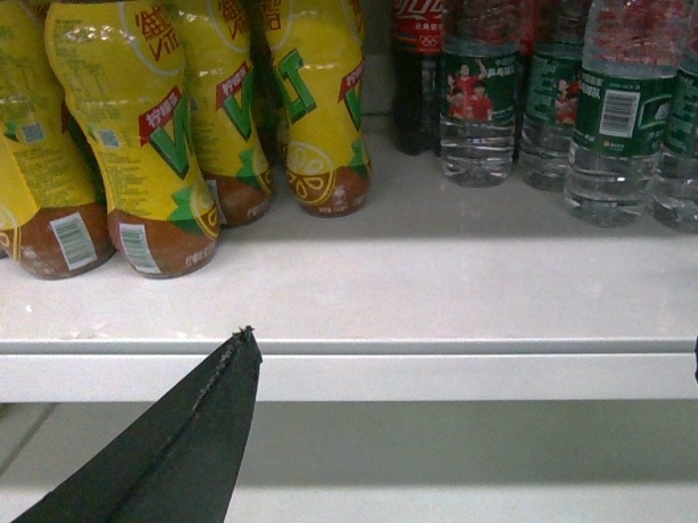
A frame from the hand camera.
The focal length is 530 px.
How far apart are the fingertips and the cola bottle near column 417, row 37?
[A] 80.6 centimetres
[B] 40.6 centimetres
B
